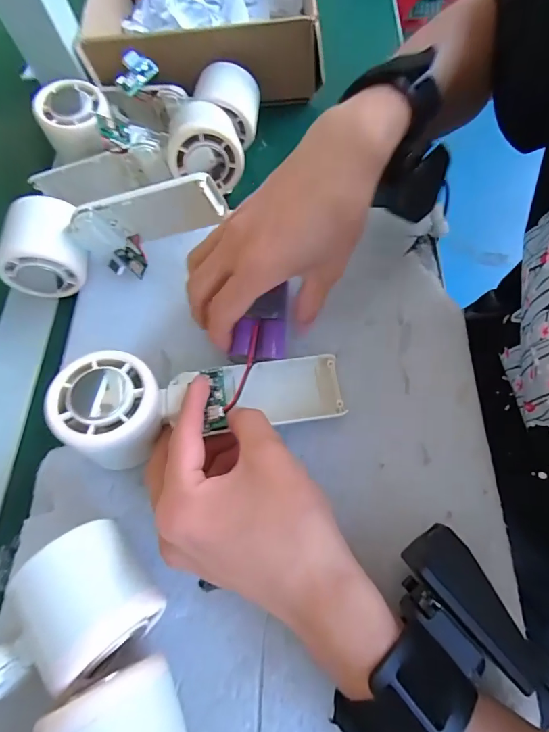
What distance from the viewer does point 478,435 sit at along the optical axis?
257mm

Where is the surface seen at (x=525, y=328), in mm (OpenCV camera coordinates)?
(167, -26, 269)

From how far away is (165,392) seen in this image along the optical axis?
26.2 cm

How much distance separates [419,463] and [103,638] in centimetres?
18.3

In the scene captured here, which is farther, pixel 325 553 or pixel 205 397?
pixel 205 397

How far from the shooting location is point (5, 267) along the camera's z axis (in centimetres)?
30.6

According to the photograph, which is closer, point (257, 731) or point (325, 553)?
point (325, 553)

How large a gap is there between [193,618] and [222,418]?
4.20 inches

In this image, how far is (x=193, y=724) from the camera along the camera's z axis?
0.22 metres

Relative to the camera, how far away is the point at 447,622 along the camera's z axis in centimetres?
19.6

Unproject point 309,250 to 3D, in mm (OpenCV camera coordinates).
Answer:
(20, -65, 232)

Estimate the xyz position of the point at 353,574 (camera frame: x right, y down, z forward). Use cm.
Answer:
(3.5, 8.9, 18.7)

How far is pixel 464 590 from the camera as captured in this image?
0.652ft

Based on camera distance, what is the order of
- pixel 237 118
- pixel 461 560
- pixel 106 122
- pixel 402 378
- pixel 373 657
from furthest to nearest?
pixel 237 118
pixel 106 122
pixel 402 378
pixel 461 560
pixel 373 657

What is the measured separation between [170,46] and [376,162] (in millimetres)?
245

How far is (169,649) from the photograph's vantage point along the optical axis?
236 millimetres

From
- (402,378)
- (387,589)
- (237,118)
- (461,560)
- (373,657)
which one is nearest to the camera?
(373,657)

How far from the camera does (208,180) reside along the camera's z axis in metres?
0.28

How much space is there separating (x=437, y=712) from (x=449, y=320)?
0.21 m

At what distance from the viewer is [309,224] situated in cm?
22.2

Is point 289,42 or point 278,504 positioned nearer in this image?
point 278,504

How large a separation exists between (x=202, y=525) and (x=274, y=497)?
34 mm

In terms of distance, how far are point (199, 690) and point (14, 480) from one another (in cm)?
17.0
